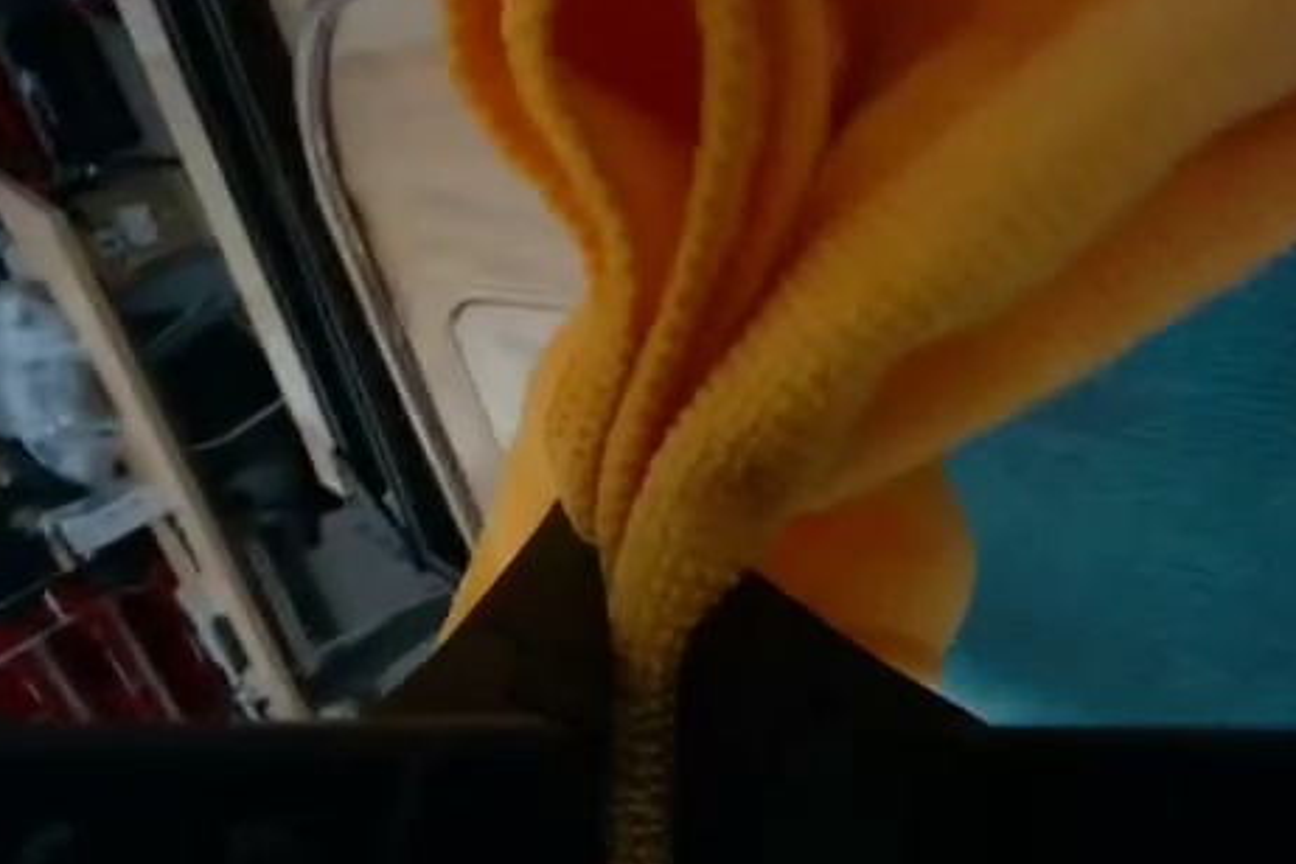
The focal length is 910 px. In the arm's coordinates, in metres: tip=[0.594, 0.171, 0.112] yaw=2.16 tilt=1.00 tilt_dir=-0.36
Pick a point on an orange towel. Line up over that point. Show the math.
Orange towel: at (629, 576)
Going straight down, the gripper lands at: (1058, 233)
Error right in the image ≈ 0.011 m, after correcting for the viewing angle (in raw pixels, the point is left of the landing spot)
Error up in the image ≈ 0.022 m, after correcting for the viewing angle (in raw pixels, the point is below the landing spot)
Image right, in the arm's axes = (cos(yaw), sin(yaw)) = (cos(2.16), sin(2.16)) = (-0.556, 0.831)
Image up, in the arm's axes = (-sin(yaw), cos(yaw)) = (-0.831, -0.556)
Move = error right · image right + error up · image up = 0.011 · (-0.556, 0.831) + 0.022 · (-0.831, -0.556) = (-0.024, -0.003) m
Target = tip + move = (0.594, 0.171) + (-0.024, -0.003) = (0.570, 0.168) m
Length of the move = √((-0.024)² + (-0.003)²) = 0.024 m
Lined up before the move (within 0.02 m)? 0.024 ≥ 0.02, so no
